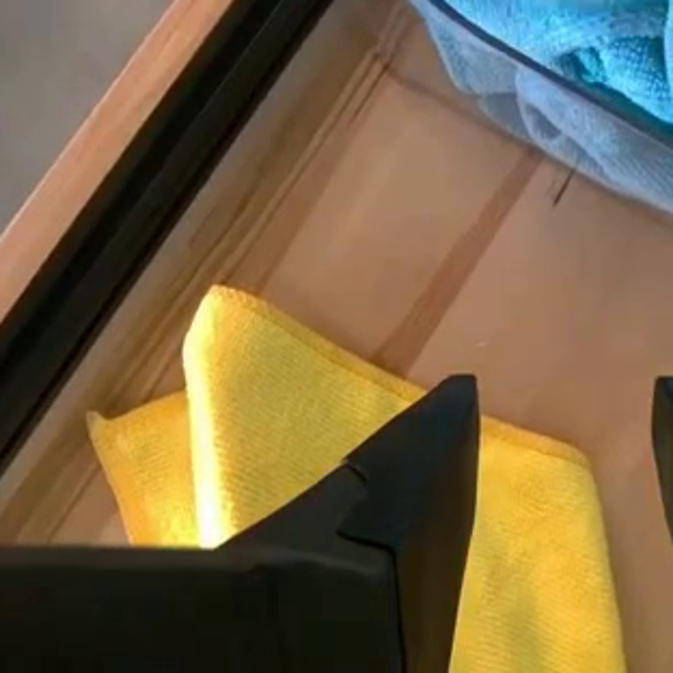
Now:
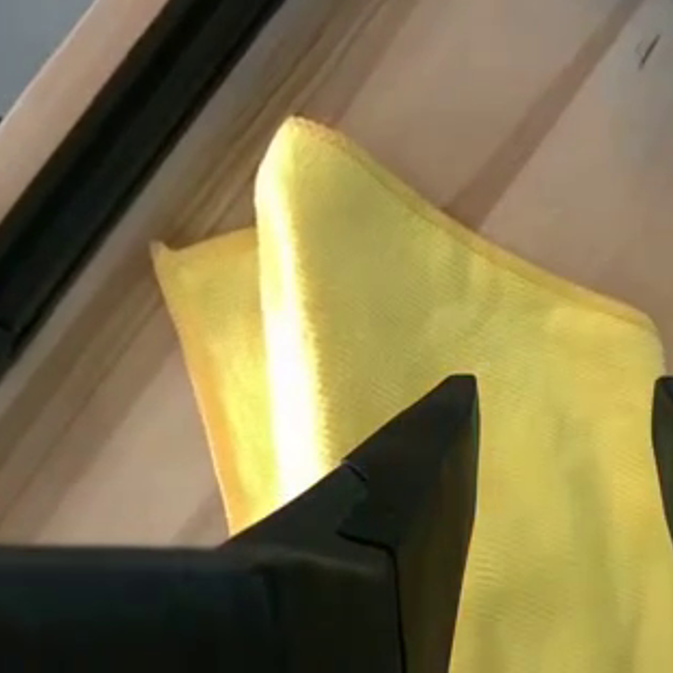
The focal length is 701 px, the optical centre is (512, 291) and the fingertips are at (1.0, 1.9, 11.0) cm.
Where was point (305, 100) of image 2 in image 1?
[229, 271]
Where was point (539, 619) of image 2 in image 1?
out of view
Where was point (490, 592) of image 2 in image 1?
out of view
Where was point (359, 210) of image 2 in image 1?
[280, 371]
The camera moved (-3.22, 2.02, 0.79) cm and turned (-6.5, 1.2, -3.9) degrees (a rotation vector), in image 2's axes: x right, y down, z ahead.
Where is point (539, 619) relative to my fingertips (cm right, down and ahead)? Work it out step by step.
In image 1: out of view, so can't triangulate
Depth by eye ≈ 21.6 cm
Right of the camera = (x − centre x) × depth ÷ focal length = (539 − 512) × 21.6 ÷ 701 = 0.8 cm
Down from the camera = (y − centre y) × depth ÷ focal length = (619 − 291) × 21.6 ÷ 701 = 10.1 cm
Offset = (right, down, depth) − fingertips = (0.8, 10.1, 21.6) − (1.0, 1.9, 11.0) = (-0.2, 8.2, 10.6) cm
Between the fingers? no
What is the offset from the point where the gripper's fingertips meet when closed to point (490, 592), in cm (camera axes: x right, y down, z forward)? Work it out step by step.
In image 1: out of view, so can't triangulate
Depth by eye ≈ 21.3 cm
Right of the camera = (x − centre x) × depth ÷ focal length = (490 − 512) × 21.3 ÷ 701 = -0.7 cm
Down from the camera = (y − centre y) × depth ÷ focal length = (592 − 291) × 21.3 ÷ 701 = 9.1 cm
Offset = (right, down, depth) − fingertips = (-0.7, 9.1, 21.3) − (1.0, 1.9, 11.0) = (-1.7, 7.2, 10.3) cm
Between the fingers? no
